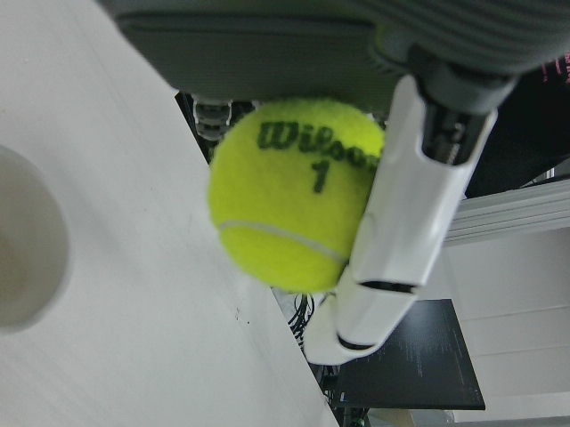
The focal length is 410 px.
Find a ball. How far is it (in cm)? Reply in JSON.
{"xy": [295, 195], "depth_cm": 9.6}
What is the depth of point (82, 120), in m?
0.39
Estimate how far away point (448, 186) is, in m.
0.08
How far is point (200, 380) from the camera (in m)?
0.55
